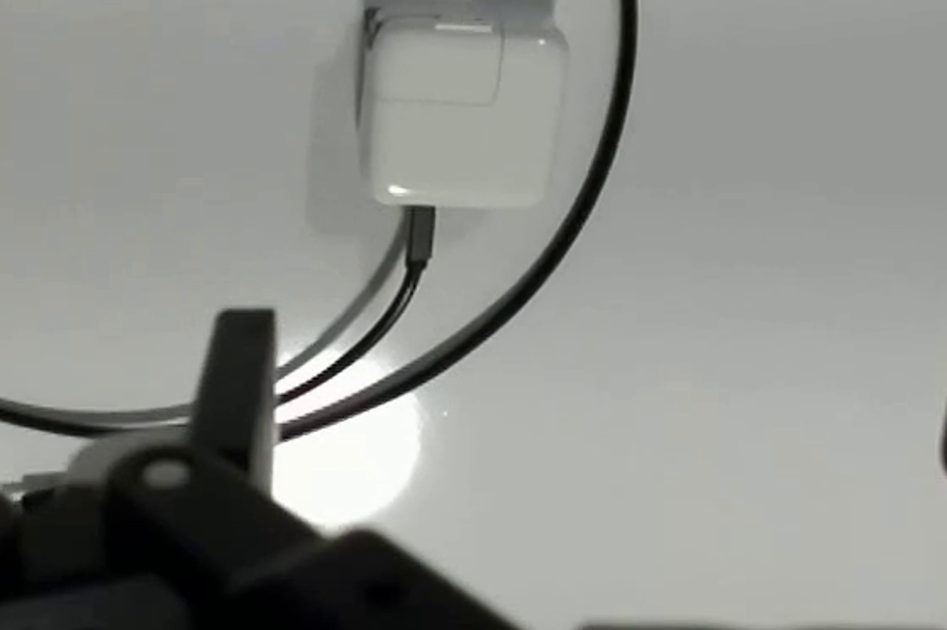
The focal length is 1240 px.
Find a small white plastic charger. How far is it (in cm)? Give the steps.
Pixel: (465, 63)
Edge pixels: (362, 99), (560, 111)
Apparent size = √((560 - 362)² + (111 - 99)²) = 198 px
Actual size ≈ 4.6 cm
Distance from the camera = focal length · actual size / apparent size = 1240 · 4.6 / 198 = 28.8 cm
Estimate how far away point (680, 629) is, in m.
0.398
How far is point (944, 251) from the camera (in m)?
0.347
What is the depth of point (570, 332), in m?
0.350
